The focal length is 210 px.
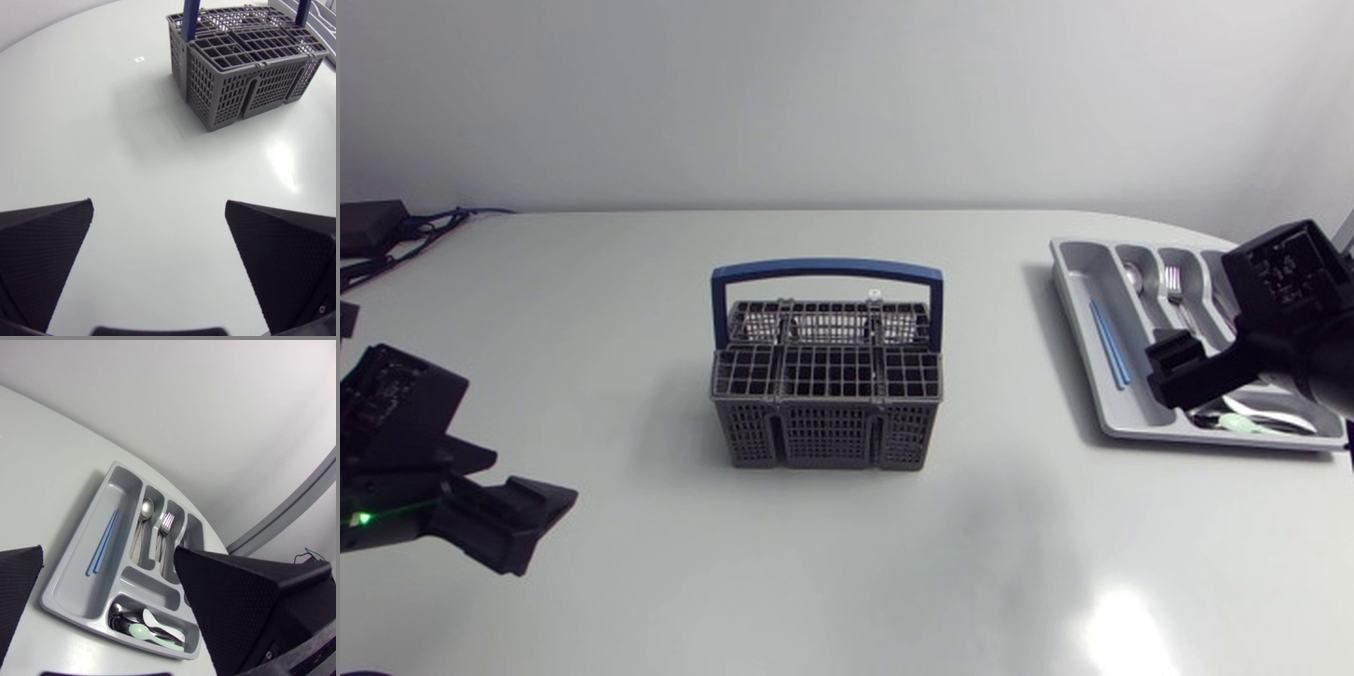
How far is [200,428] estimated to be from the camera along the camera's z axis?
2.164ft

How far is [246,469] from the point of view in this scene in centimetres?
77.3

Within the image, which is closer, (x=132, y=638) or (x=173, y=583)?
(x=132, y=638)

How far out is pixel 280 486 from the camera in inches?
32.80

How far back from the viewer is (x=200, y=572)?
3.37 inches

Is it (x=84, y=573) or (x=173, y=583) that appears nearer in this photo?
(x=84, y=573)

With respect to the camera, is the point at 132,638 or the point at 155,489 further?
the point at 155,489

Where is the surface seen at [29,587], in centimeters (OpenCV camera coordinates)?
(-5.9, 3.7, 7.5)

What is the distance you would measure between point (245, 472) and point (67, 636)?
2.519ft

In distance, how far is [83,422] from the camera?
0.610m

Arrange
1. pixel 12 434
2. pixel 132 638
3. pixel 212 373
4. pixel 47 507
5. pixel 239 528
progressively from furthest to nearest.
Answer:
pixel 239 528, pixel 212 373, pixel 12 434, pixel 47 507, pixel 132 638

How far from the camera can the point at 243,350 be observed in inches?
19.21

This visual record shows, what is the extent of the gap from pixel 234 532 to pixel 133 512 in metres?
0.708

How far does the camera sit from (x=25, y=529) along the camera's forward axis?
278 millimetres

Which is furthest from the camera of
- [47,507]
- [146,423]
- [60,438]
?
[146,423]

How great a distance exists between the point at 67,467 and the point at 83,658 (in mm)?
393

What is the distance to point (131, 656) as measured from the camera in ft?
0.885

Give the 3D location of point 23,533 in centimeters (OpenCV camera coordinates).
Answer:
(-21.9, 4.3, 27.2)

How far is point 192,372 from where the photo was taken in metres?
0.535

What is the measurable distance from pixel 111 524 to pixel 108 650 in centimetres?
24.4

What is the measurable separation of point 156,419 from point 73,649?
63.1cm

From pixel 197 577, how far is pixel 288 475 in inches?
35.16

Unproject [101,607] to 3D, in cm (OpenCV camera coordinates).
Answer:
(-8.6, 14.2, 26.5)
